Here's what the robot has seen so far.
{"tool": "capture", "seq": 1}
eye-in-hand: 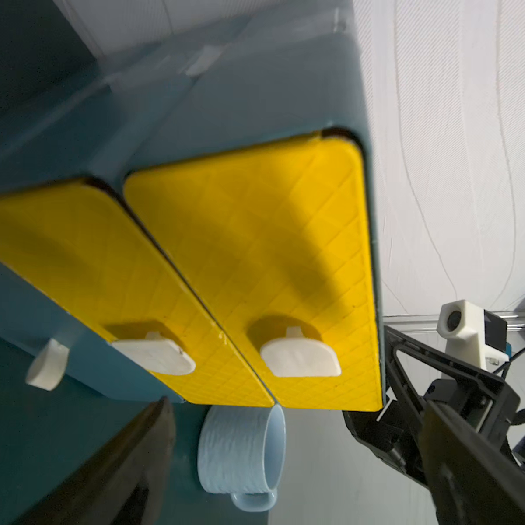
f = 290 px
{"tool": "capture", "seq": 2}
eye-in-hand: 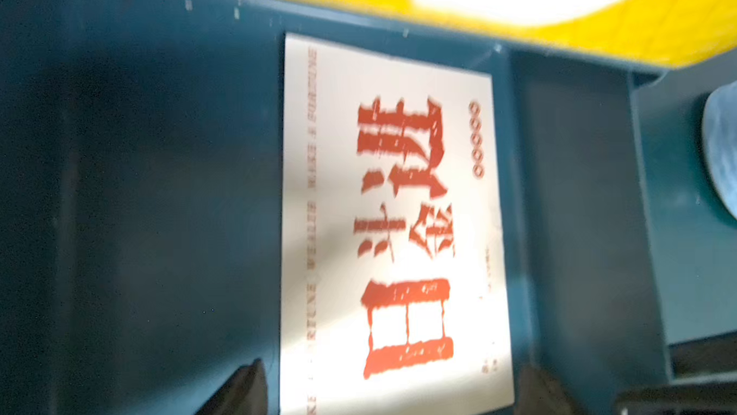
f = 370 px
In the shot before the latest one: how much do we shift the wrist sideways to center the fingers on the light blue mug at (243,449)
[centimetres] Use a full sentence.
The lateral offset of the light blue mug at (243,449) from the gripper fingertips is 6.5 cm to the left.
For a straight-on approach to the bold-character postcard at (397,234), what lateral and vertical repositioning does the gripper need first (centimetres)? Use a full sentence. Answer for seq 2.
Centering the claw on the bold-character postcard at (397,234) means moving it 0.1 cm to the right and 0.3 cm up.
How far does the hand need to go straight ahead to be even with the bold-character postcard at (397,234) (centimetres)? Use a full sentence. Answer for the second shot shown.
The fingertips would come level with the bold-character postcard at (397,234) after a forward move of 6.3 cm.
